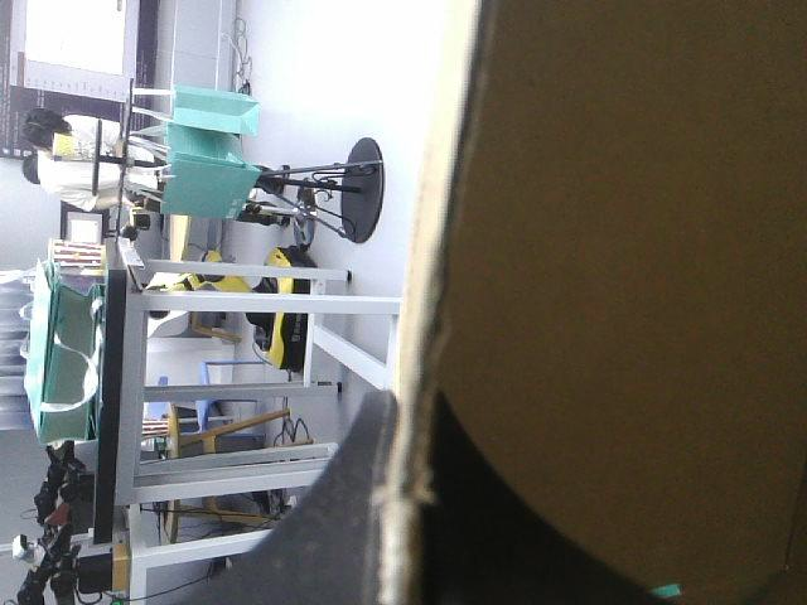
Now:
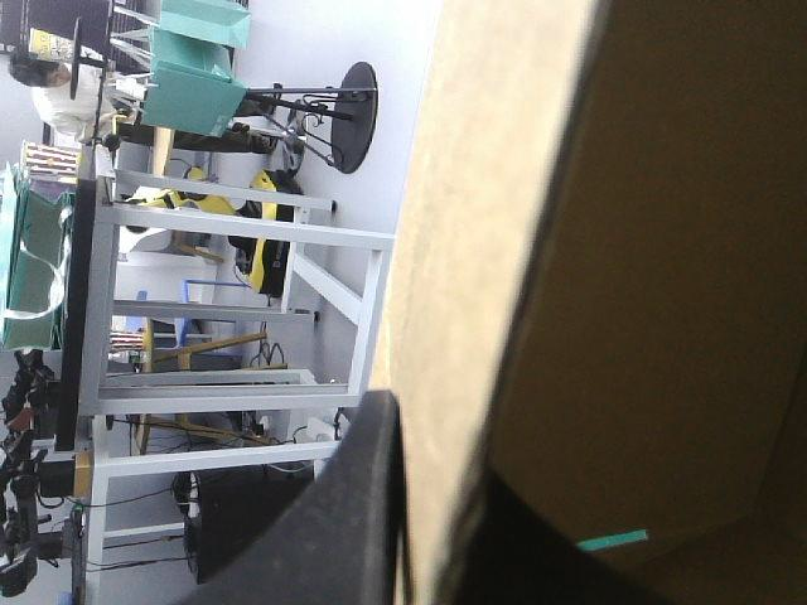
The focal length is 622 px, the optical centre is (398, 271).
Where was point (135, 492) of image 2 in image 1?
[172, 582]
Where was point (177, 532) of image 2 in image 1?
out of view
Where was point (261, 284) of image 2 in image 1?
[281, 359]
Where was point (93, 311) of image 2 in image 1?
[127, 398]
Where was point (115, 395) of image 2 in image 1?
[149, 481]
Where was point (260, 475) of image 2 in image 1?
hidden
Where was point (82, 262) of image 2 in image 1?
[115, 350]
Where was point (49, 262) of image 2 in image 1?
[83, 353]
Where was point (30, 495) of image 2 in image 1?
[69, 593]
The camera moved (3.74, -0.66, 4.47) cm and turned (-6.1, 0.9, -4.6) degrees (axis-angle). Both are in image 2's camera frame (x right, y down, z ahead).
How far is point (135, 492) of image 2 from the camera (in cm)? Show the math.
Match in image 1: (172, 582)
Lens distortion: small
Corrected for the turn = (172, 582) rotated by (6.1, -0.9, 4.6) degrees = (150, 486)
Parallax in x = 150 - 135 = 15 px
Pixels from centre = 150 - 398 = -248 px
Depth = (focal length · move right - pixels from centre · move ahead) / parallax = (622 · 3.74 - (-248) · 4.47) / 15 = (2326.28 - (-1108.56)) / 15 = 3434.84 / 15 = 229.0 cm
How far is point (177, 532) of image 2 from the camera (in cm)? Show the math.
Match in image 1: out of view, so can't triangulate
Estimated depth ≈ 233.3 cm
